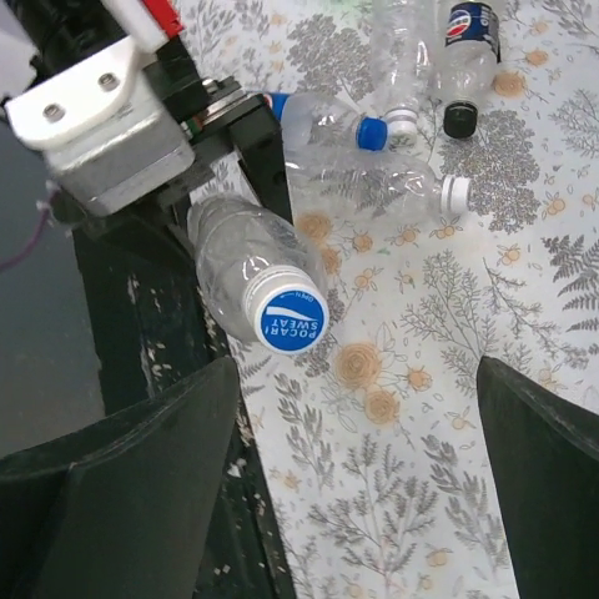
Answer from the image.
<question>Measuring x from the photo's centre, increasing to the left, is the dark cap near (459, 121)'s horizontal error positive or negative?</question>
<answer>negative</answer>
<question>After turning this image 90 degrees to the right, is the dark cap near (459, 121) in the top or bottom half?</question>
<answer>bottom</answer>
